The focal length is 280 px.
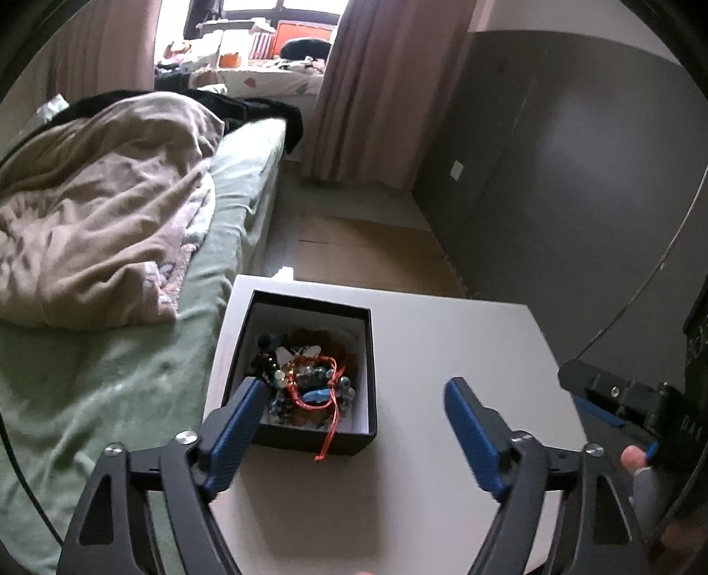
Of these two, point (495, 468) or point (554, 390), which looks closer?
point (495, 468)

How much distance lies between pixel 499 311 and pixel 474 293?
2.384 ft

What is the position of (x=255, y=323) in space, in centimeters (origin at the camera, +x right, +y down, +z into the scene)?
(-8.4, 3.0, 23.0)

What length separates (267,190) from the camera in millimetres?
718

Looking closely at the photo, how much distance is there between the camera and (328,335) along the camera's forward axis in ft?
0.823

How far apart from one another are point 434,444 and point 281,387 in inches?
5.76

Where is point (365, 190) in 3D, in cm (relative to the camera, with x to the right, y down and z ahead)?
(6.6, -57.7, 160.4)

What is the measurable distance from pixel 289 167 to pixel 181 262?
1379 mm

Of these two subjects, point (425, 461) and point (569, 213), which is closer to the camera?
point (425, 461)

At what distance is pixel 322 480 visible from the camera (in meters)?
0.179

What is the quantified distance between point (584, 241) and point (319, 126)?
50.38 inches

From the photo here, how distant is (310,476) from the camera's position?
0.179 m

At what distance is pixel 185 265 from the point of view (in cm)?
30.1

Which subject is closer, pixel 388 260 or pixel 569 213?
pixel 569 213

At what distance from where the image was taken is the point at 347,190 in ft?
5.107

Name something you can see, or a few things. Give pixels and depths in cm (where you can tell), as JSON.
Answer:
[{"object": "black open box", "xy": [364, 375], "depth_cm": 21.7}, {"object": "green sheet", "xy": [99, 389]}, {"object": "dark wall", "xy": [556, 170], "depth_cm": 64.9}, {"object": "red cord", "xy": [335, 412]}, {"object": "white table", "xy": [451, 339], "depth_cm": 32.0}, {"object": "rumpled beige blanket", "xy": [90, 225]}]

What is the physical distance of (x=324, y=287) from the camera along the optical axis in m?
0.331

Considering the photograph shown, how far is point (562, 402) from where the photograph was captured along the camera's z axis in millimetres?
274
